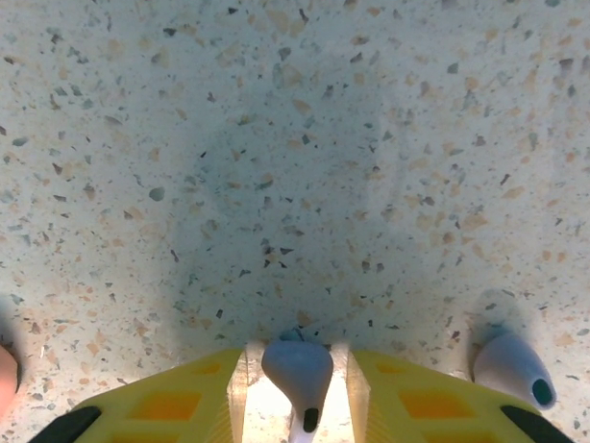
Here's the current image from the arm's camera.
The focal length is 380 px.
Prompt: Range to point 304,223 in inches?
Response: 3.3 inches

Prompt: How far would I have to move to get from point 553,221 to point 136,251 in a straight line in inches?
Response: 3.7 inches

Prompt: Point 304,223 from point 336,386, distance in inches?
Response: 1.7 inches

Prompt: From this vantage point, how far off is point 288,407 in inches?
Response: 3.8 inches

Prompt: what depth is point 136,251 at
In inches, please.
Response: 3.4 inches

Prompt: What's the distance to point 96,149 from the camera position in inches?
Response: 3.2 inches

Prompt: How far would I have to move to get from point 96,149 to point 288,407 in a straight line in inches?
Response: 3.1 inches

